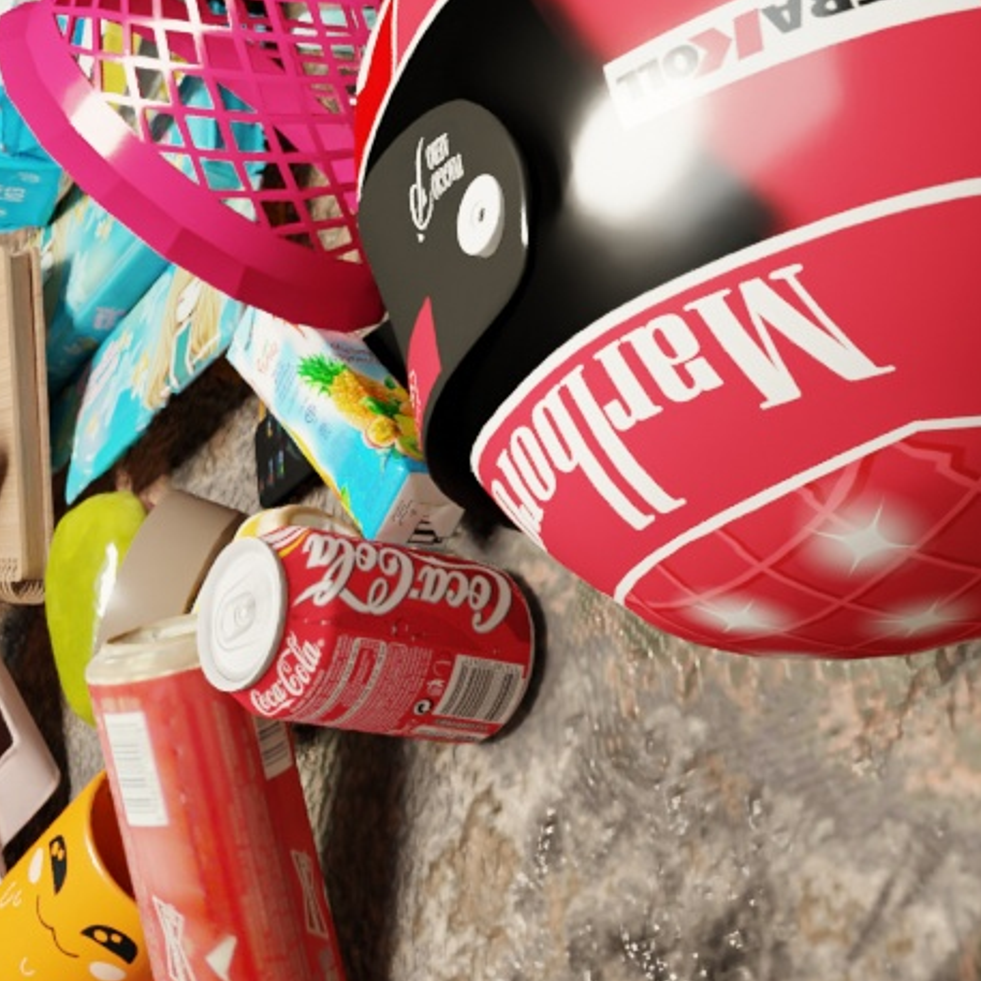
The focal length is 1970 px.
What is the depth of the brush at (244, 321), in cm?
86.8
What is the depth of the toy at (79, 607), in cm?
88.2
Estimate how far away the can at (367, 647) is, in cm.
66.7
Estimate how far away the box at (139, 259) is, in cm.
92.1
